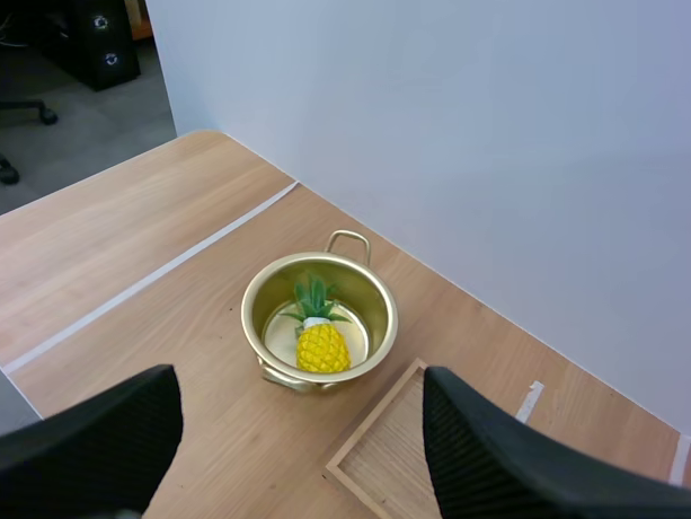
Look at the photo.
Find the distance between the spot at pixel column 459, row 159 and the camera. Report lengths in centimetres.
49.2 centimetres
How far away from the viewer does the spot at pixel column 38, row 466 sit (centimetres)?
6.7 centimetres
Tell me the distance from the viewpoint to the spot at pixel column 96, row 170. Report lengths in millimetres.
1730 millimetres
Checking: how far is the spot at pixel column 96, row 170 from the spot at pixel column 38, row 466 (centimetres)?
194.6 centimetres
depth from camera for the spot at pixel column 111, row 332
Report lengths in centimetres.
49.2 centimetres
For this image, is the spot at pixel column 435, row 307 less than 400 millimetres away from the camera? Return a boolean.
false
